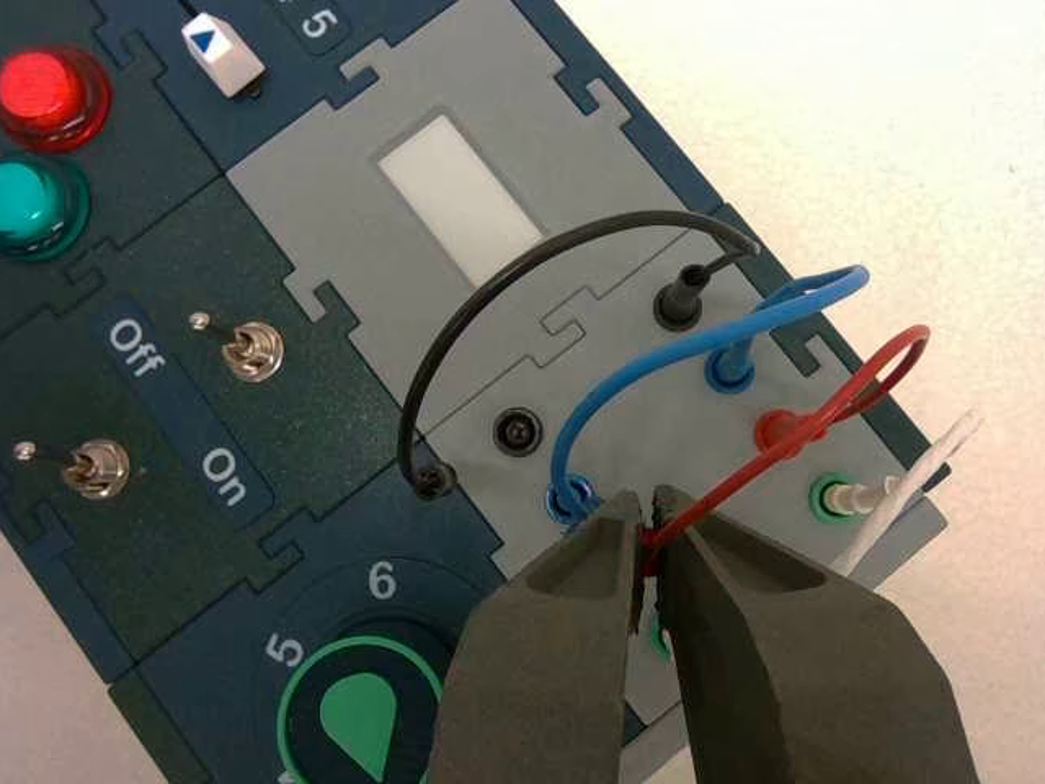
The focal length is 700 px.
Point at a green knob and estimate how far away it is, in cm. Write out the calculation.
Location: (33, 188)
Opposite edges: (18, 257), (39, 158)
Size in pixels = sqrt((39 - 18)^2 + (257 - 158)^2) = 101 px
Actual size ≈ 2.9 cm
Depth = focal length * actual size / size in pixels = 700 * 2.9 / 101 = 20.1 cm
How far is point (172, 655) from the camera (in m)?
0.188
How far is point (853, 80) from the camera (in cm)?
29.3
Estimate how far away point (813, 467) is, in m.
0.191
